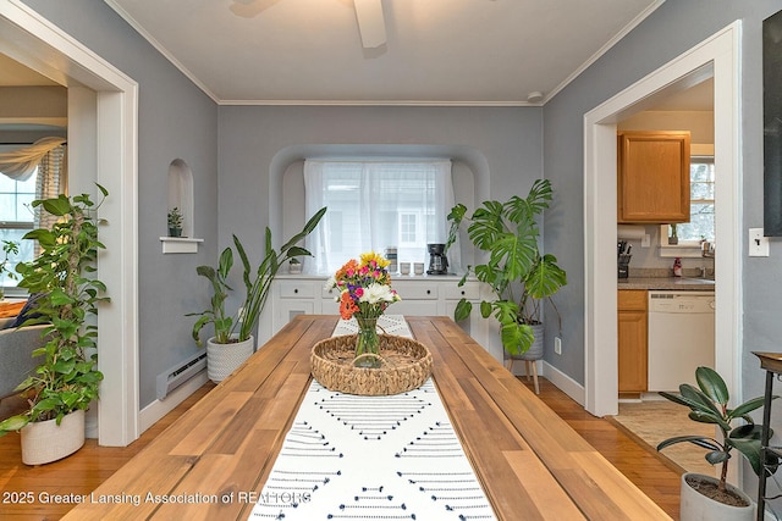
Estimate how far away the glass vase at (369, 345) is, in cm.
116.6
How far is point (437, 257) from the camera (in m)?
3.885
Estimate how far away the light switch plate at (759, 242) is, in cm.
156.4
